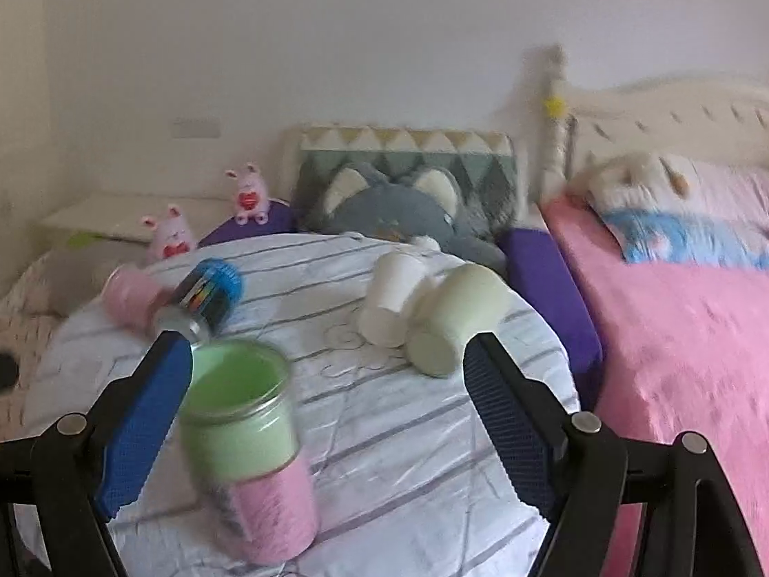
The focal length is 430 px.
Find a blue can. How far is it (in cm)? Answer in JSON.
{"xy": [209, 295], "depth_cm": 40.7}
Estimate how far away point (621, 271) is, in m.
0.809
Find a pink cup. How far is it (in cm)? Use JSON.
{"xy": [132, 295], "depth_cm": 41.6}
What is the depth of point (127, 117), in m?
1.697
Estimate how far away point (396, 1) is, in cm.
122.7
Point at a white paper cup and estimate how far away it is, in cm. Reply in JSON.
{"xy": [396, 276], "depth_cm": 42.3}
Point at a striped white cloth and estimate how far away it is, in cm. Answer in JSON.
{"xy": [427, 544], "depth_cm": 20.4}
